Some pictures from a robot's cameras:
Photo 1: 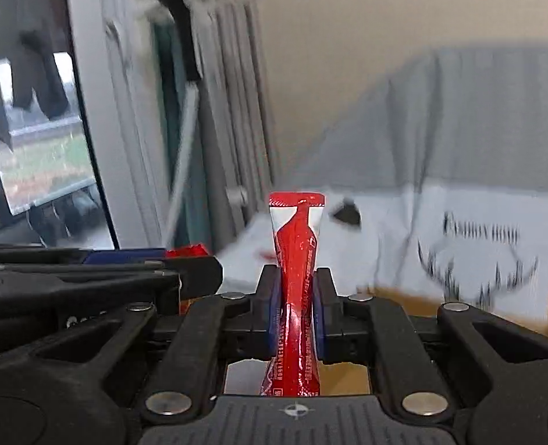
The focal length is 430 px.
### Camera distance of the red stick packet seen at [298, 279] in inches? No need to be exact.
5

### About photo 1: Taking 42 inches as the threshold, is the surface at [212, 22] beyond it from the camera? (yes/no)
No.

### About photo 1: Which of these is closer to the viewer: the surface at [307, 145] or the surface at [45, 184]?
surface at [307, 145]

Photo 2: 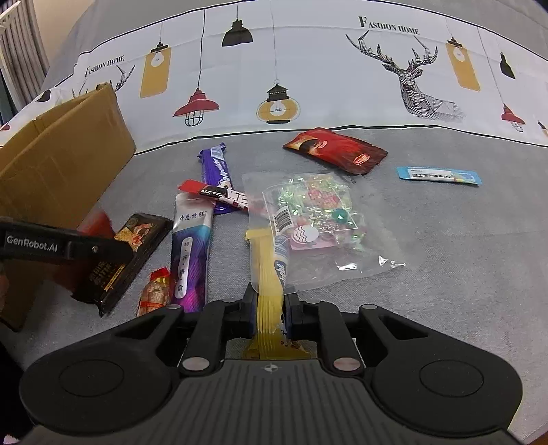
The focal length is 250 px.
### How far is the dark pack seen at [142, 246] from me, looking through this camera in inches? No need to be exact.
8

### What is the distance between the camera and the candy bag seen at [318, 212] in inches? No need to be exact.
8

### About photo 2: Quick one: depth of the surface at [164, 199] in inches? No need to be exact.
11

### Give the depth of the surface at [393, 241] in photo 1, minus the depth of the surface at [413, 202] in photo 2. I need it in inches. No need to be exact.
19

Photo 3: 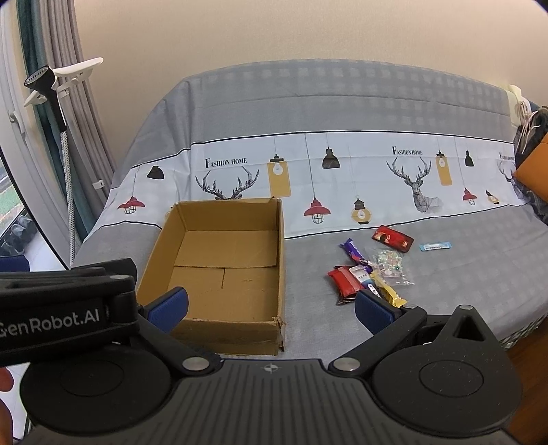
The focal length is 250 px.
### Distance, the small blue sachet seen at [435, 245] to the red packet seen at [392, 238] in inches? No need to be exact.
5

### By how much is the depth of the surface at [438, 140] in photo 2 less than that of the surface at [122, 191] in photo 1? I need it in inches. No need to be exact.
33

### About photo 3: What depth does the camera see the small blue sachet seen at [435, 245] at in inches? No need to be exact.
25

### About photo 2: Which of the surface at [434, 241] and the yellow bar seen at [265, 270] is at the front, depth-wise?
yellow bar seen at [265, 270]

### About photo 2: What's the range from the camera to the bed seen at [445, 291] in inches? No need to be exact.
6

